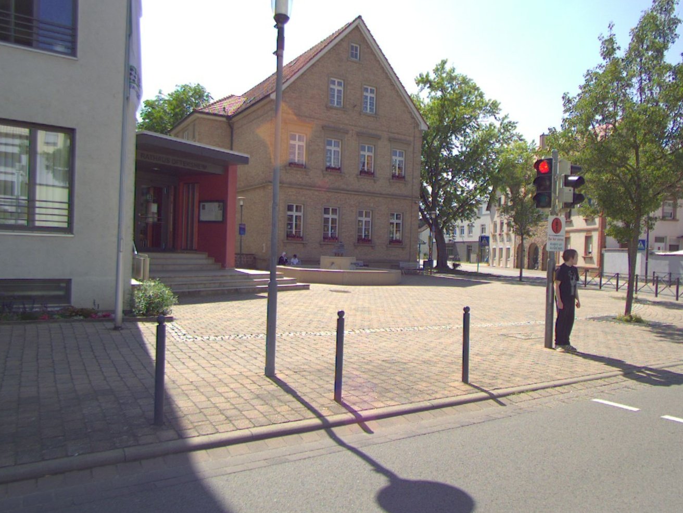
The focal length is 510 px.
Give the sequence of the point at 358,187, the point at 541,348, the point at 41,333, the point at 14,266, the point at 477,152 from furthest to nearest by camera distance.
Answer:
the point at 477,152, the point at 358,187, the point at 14,266, the point at 541,348, the point at 41,333

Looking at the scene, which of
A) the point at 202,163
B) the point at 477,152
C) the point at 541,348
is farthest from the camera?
the point at 477,152

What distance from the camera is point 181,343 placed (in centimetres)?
748

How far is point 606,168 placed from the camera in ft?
40.2

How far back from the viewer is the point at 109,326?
324 inches

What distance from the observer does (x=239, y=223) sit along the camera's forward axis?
29.1 metres

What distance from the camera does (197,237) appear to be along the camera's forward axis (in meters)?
18.3

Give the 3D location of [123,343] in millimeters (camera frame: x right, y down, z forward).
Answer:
(-3096, 1183, 7279)

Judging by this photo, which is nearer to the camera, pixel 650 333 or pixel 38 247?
pixel 38 247

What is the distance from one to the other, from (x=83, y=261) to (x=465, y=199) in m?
35.2

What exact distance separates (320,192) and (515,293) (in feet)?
50.3

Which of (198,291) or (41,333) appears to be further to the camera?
(198,291)

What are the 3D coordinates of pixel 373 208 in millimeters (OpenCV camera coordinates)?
(2116, -3050, 33717)

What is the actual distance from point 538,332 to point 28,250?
9776mm

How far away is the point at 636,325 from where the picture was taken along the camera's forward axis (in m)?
11.6

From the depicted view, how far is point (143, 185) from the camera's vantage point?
20.6 metres

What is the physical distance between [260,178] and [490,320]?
853 inches

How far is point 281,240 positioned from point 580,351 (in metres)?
23.4

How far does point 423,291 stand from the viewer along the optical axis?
1807 centimetres

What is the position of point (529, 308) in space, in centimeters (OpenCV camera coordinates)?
(530, 142, 1447)

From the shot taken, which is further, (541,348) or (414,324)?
(414,324)

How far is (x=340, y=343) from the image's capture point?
8134 millimetres

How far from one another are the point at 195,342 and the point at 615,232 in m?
21.1
